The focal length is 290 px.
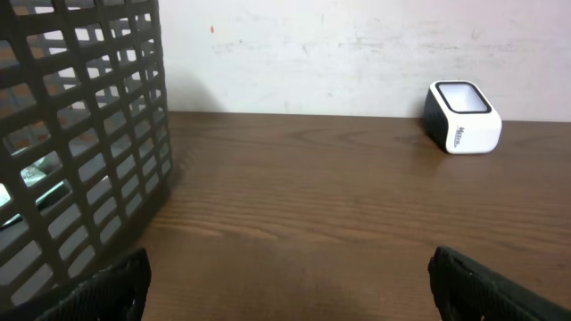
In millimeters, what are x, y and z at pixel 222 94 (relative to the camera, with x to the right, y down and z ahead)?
(-137, -139, 612)

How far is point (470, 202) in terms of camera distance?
0.37m

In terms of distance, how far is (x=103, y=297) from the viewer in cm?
7.7

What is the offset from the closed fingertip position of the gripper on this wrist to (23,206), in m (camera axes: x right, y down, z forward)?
(-0.159, -0.006, 0.078)

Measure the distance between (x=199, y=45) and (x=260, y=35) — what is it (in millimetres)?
123

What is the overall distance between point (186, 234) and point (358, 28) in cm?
44.6

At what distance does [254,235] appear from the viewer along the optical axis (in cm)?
32.6

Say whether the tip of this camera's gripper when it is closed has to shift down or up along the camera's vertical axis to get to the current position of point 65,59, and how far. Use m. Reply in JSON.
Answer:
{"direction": "up", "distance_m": 0.100}

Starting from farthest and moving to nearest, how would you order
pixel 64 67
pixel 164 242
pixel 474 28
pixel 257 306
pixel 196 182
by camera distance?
1. pixel 474 28
2. pixel 196 182
3. pixel 164 242
4. pixel 257 306
5. pixel 64 67

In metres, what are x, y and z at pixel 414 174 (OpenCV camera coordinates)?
(0.186, 0.020, 0.424)

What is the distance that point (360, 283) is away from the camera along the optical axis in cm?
27.4

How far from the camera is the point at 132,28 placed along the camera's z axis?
253mm

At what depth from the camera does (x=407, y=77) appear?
21.91 inches

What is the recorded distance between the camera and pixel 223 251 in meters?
0.31

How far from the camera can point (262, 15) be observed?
52.4cm

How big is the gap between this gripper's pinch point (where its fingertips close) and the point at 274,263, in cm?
21.1

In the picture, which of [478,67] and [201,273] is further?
[478,67]

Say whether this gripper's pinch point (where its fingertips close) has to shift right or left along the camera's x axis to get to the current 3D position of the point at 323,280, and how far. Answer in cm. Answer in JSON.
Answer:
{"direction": "right", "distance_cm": 3.5}

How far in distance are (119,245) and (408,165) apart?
400mm

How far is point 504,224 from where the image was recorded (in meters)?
0.34

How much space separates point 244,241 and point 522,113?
60.7 cm

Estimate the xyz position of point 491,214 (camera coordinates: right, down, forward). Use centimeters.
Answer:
(24.9, 6.6, 35.1)

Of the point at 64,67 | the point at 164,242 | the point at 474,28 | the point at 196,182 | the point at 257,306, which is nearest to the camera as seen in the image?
the point at 64,67

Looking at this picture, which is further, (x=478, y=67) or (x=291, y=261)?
(x=478, y=67)

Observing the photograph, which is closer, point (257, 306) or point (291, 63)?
point (257, 306)

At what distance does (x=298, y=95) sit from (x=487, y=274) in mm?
551

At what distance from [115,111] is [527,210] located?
0.47m
